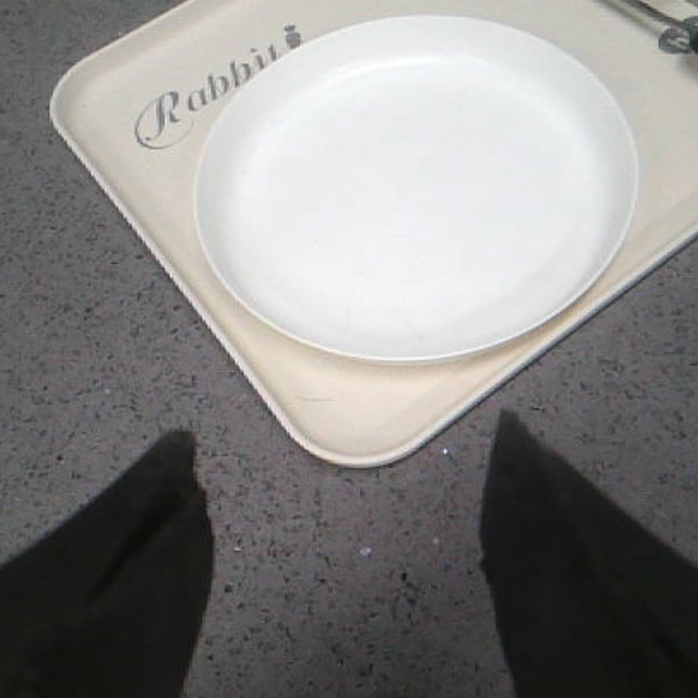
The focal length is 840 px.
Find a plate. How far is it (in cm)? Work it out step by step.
Pixel: (417, 186)
Edges: (196, 188), (637, 188)
Size in pixels = 637 − 196 = 441 px
True size ≈ 18.1 cm
Depth = focal length × true size / size in pixels = 840 × 18.1 / 441 = 34.5 cm
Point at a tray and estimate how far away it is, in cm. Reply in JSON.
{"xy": [136, 105], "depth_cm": 41.6}
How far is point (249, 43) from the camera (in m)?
0.430
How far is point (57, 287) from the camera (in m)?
0.365
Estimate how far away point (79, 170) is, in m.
0.400
